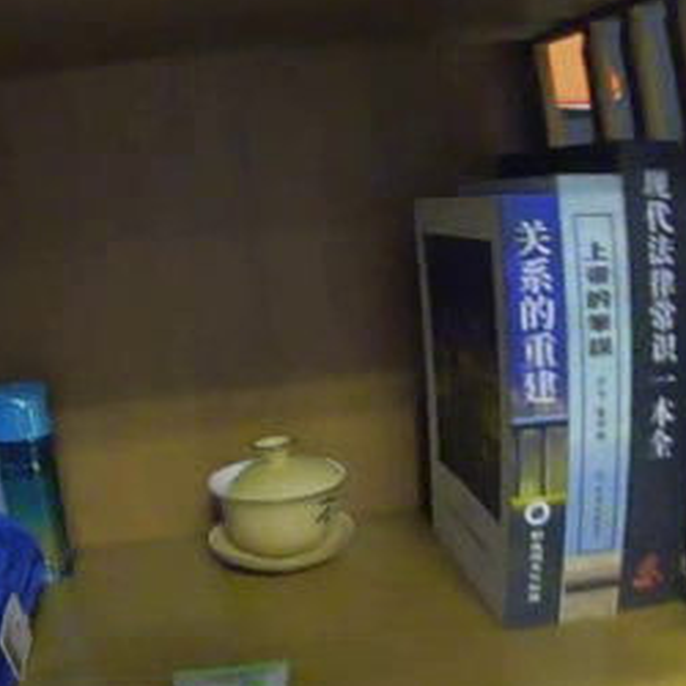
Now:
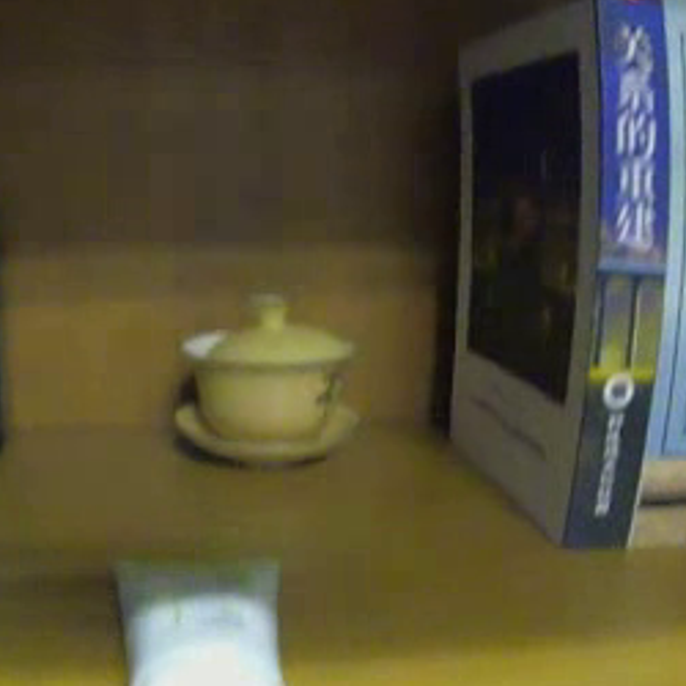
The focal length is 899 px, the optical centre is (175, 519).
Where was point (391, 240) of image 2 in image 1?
[374, 366]
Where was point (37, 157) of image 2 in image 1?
[73, 317]
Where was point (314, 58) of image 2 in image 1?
[291, 216]
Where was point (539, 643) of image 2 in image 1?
out of view
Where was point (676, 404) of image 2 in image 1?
[586, 516]
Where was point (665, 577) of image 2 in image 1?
[590, 646]
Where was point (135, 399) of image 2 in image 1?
[176, 517]
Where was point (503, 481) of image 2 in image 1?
[468, 572]
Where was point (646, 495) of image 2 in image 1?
[569, 584]
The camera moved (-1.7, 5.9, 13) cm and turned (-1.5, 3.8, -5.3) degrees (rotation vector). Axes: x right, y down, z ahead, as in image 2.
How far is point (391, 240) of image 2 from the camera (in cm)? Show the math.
Same point in image 1: (374, 366)
Lens distortion: too large to triangulate
Estimated depth ≈ 50.7 cm
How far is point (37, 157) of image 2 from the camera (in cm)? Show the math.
Same point in image 1: (73, 317)
Lens distortion: too large to triangulate
Estimated depth ≈ 48.1 cm
